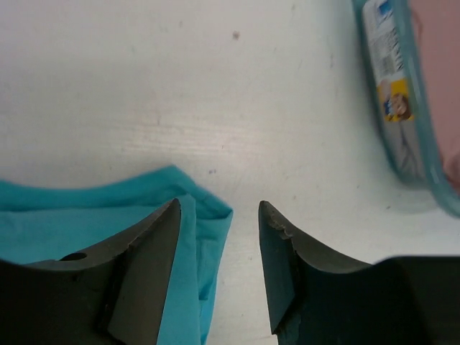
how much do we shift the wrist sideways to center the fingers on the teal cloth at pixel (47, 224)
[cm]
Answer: 14.3 centimeters to the left.
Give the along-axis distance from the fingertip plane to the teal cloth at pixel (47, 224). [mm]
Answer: Roughly 31 millimeters.
